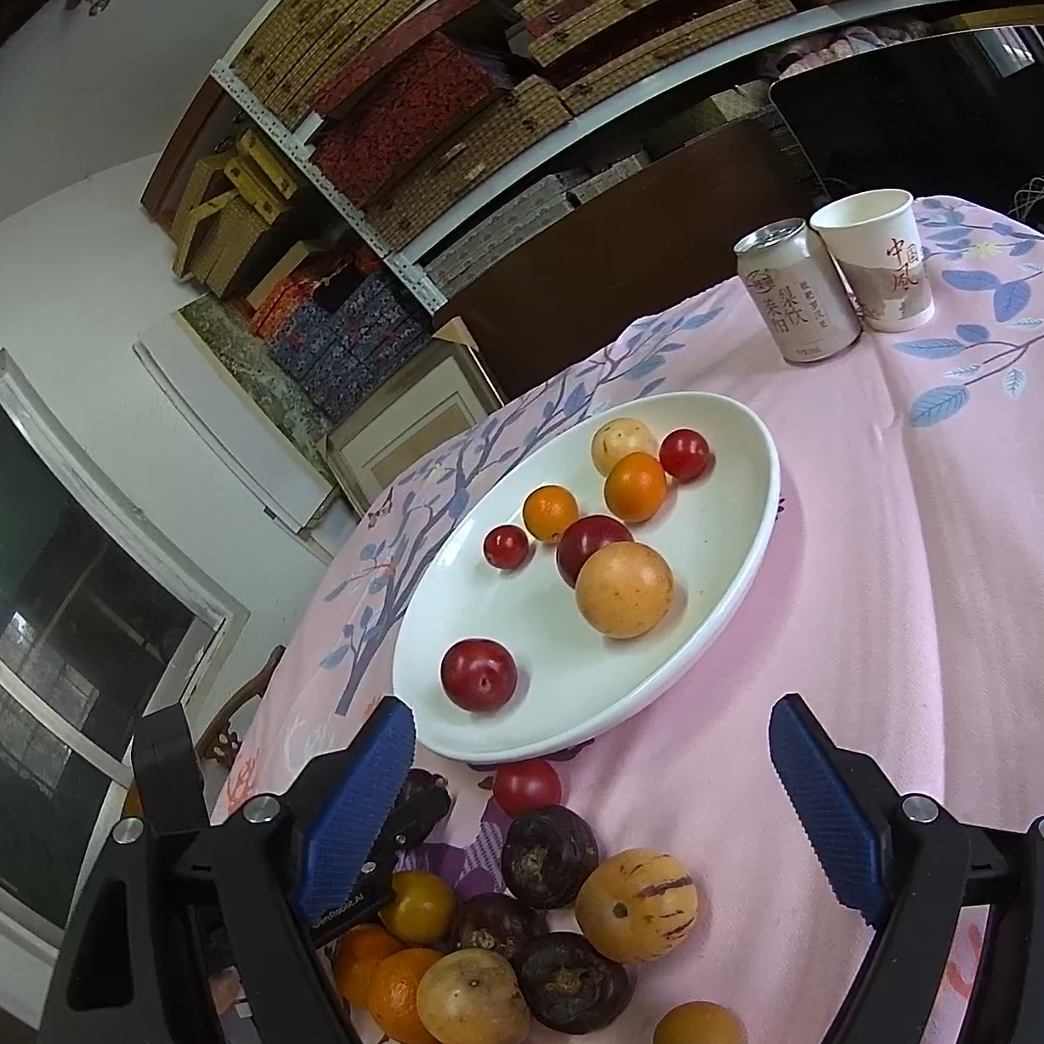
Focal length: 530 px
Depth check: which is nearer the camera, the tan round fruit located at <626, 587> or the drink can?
The tan round fruit
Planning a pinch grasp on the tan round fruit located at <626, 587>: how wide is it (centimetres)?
~4.3 cm
